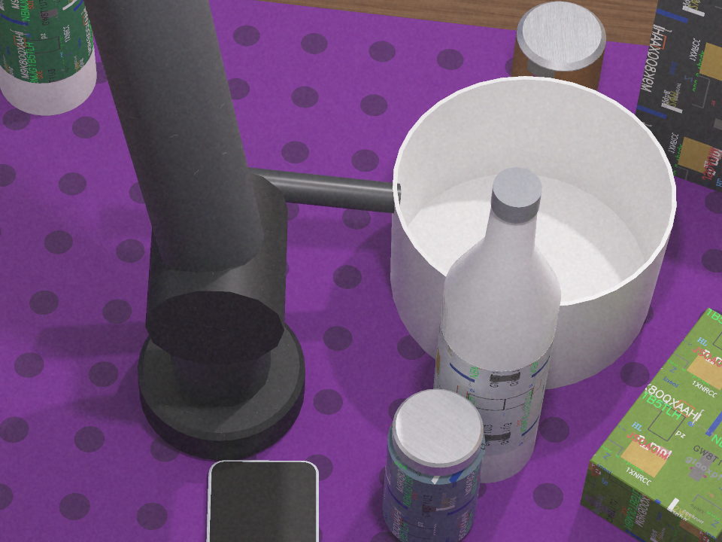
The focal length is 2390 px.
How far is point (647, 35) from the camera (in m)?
3.135
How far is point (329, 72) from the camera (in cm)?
187.7
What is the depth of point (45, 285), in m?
1.757
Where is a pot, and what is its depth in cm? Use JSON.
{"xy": [577, 216], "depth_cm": 180.1}
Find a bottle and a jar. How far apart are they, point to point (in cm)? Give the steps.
Bottle: pixel (502, 325), depth: about 151.5 cm
Jar: pixel (433, 467), depth: about 154.9 cm
Difference in the image plane: about 10.2 cm
Depth difference = 154.9 - 151.5 = 3.4 cm
Total distance = sqrt(difference in the image plane^2 + depth difference^2) = sqrt(10.2^2 + 3.4^2) = 10.8 cm
